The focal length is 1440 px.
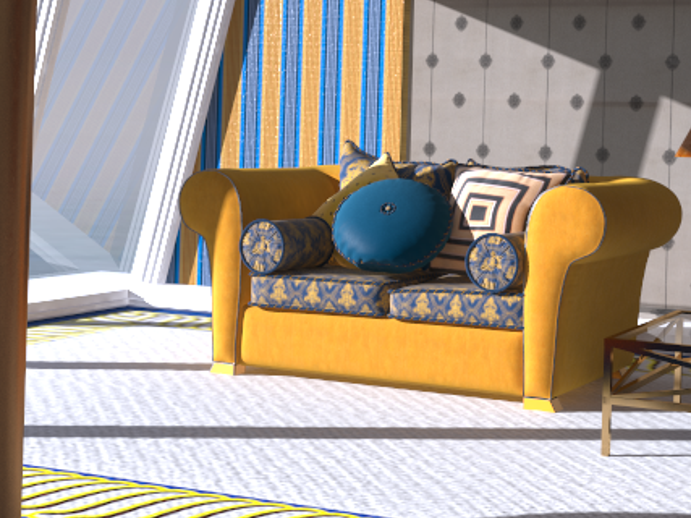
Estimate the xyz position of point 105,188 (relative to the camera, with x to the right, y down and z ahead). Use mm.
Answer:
(-5366, -1607, 32712)

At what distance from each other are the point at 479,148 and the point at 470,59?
0.48m

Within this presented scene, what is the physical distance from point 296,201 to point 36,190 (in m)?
26.4

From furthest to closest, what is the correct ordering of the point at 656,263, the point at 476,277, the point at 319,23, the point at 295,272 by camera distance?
1. the point at 319,23
2. the point at 656,263
3. the point at 295,272
4. the point at 476,277

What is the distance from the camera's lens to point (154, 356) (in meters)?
6.27

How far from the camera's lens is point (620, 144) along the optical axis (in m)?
7.20

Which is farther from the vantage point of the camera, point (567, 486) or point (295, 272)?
point (295, 272)

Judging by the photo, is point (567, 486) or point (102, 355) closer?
point (567, 486)

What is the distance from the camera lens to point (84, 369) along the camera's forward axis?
5.89 metres

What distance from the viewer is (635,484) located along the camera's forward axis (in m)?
4.11

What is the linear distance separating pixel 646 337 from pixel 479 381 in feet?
16.5

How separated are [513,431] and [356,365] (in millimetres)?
914

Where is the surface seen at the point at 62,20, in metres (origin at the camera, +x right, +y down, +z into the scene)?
(-1.35, -1.15, 6.91)

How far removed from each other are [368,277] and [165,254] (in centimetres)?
303

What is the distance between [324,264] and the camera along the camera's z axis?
5.99 meters

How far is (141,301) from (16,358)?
6.72 metres

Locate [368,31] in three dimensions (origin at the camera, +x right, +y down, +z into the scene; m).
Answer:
(0.12, -1.24, 7.78)

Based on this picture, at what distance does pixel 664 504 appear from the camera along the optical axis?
3.90 metres

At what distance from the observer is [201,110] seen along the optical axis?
823 cm

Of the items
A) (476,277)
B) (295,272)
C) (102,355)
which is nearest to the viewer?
(476,277)

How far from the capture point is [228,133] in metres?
8.22

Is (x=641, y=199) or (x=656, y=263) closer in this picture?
(x=641, y=199)

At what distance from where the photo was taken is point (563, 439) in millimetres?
4715
